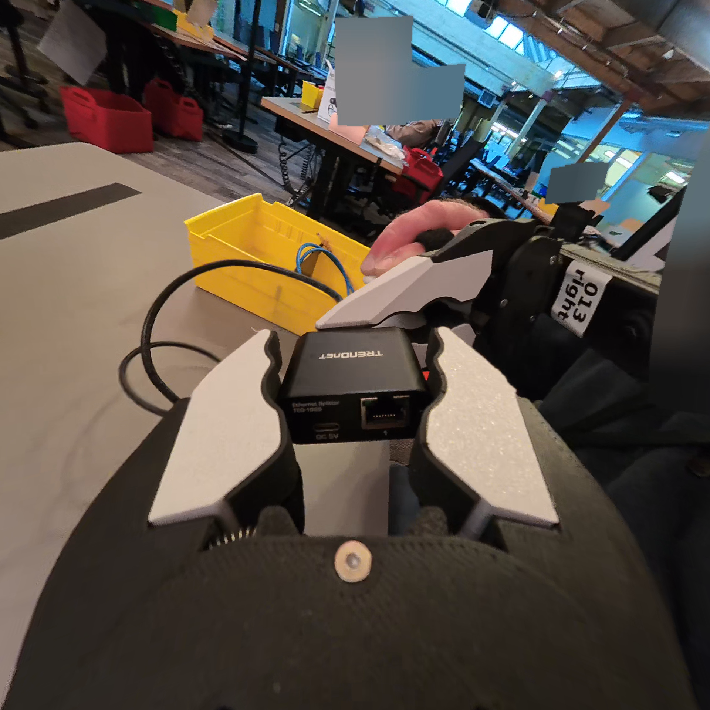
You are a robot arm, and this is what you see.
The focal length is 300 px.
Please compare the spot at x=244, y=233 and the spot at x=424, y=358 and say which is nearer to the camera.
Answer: spot at x=424, y=358
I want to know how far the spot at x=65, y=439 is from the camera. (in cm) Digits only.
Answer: 26.8
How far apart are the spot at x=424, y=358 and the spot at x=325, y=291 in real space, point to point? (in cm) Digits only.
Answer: 26.2
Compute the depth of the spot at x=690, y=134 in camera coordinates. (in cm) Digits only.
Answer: 469.4
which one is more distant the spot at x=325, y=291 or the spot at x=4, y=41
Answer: spot at x=4, y=41
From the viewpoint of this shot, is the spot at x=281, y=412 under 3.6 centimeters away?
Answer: no
